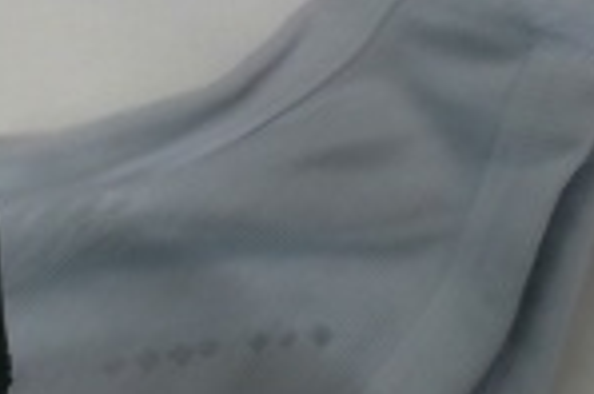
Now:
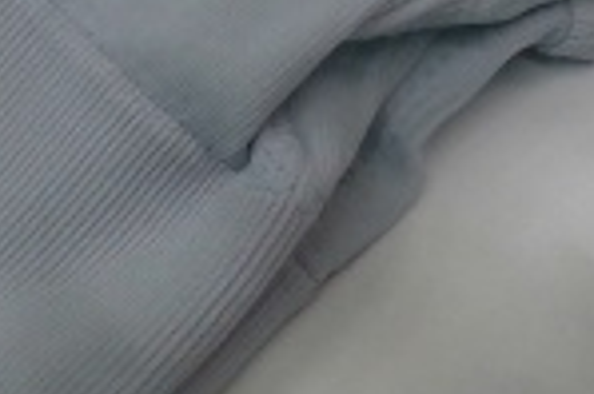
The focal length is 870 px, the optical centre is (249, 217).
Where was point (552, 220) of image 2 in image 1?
out of view
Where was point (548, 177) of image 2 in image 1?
out of view
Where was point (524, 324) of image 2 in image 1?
out of view
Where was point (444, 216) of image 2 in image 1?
out of view
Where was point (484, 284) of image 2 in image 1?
out of view
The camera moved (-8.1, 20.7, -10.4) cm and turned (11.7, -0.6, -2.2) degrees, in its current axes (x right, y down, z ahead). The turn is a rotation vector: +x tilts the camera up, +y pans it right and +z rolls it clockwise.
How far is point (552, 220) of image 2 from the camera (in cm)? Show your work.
Same point in image 1: out of view, so can't triangulate
Estimated depth ≈ 15.2 cm
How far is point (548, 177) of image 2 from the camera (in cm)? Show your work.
Same point in image 1: out of view, so can't triangulate
Estimated depth ≈ 15.8 cm
